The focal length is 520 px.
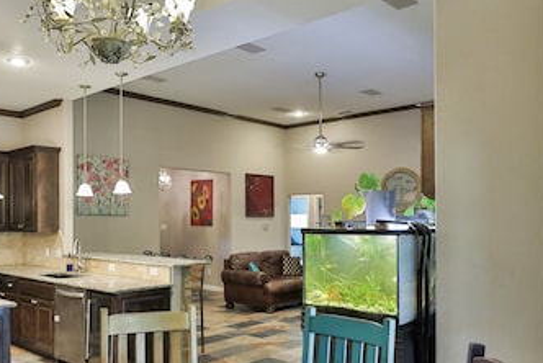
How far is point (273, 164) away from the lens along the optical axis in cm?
1022

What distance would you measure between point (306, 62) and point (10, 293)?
4.35 metres

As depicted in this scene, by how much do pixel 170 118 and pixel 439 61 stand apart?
567 centimetres

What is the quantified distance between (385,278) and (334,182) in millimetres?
6675

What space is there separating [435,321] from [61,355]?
350 cm

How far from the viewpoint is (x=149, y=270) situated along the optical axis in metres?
4.83

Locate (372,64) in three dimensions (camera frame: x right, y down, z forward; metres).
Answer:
(1.21, -1.42, 6.54)

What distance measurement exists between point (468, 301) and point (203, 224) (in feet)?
24.6

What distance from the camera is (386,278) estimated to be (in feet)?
10.1

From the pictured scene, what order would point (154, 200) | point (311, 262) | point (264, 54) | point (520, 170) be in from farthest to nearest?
point (154, 200), point (264, 54), point (311, 262), point (520, 170)

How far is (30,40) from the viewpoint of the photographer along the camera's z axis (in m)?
3.97

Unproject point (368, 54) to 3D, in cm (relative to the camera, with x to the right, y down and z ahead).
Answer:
(110, -144, 615)

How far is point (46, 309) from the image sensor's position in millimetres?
4976

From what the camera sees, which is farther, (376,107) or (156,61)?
(376,107)

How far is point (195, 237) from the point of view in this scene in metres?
10.2

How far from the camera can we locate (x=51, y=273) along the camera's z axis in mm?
5470

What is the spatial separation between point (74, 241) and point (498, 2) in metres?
5.10

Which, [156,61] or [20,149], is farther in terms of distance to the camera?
[20,149]

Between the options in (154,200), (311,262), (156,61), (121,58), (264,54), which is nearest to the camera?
(121,58)

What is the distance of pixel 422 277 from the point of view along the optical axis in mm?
3285

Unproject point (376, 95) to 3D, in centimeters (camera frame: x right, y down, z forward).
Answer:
(160, -130, 816)

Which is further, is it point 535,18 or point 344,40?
point 344,40

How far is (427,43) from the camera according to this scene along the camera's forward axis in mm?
5765
